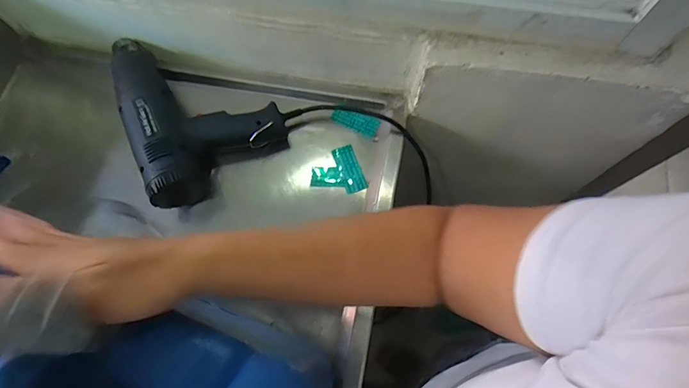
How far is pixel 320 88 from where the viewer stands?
21.60 inches

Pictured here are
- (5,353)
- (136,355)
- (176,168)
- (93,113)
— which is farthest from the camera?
(93,113)

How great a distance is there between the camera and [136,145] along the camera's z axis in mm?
470

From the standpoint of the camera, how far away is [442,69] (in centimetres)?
42.9

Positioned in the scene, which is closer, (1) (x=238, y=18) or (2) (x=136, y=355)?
(2) (x=136, y=355)

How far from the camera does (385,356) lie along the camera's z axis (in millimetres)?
1215

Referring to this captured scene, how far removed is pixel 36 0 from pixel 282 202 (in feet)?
1.367

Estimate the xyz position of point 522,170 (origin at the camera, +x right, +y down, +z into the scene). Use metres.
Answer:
(0.279, -0.037, 0.613)

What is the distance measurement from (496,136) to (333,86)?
23.8 centimetres

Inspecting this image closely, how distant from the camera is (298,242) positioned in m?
0.290

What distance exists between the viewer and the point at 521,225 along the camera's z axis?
0.291m

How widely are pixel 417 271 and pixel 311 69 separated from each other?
340mm

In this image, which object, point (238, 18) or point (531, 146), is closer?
point (238, 18)

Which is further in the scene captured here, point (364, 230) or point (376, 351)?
point (376, 351)

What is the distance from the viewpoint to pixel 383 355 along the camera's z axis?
1.217 metres

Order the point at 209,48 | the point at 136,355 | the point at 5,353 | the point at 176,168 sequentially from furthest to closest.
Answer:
the point at 209,48 → the point at 176,168 → the point at 136,355 → the point at 5,353

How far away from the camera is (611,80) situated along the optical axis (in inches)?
16.14

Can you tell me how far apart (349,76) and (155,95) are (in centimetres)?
25.1

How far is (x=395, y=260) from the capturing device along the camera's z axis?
11.88 inches

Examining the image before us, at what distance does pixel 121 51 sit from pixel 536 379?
1.928ft

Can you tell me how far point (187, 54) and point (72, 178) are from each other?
1.133ft

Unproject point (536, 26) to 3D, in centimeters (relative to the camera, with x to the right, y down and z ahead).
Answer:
(19.8, -17.3, 40.4)

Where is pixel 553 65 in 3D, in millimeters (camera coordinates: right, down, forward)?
(223, -137, 417)
